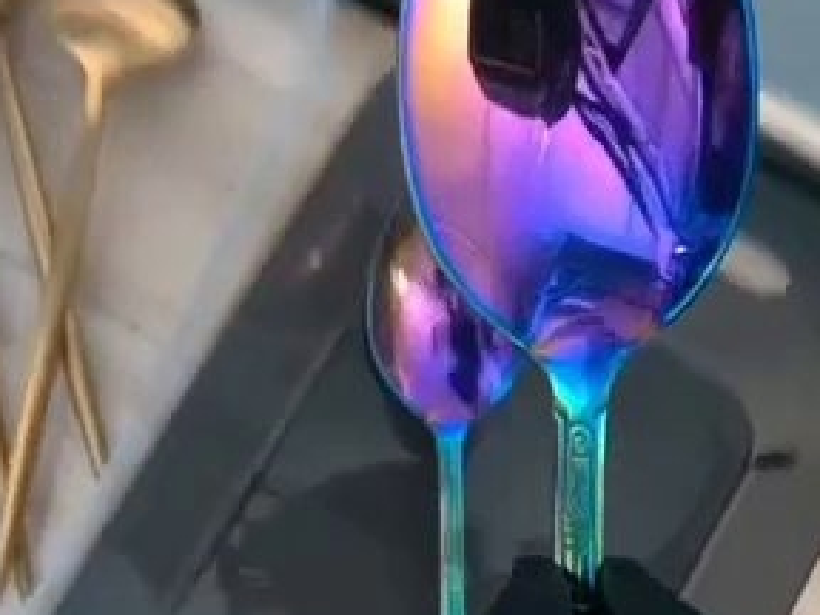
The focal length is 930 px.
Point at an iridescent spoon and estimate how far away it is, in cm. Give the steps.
Location: (579, 61)
Edges: (437, 251), (721, 251)
Size in pixels = 721 - 437 = 284 px
Actual size ≈ 3.3 cm
Distance from the camera = focal length × actual size / size in pixels = 930 × 3.3 / 284 = 10.8 cm
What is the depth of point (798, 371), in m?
0.28
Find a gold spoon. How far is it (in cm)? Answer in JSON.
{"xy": [123, 12], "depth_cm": 24.7}
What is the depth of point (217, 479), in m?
0.25
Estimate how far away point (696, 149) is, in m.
0.11
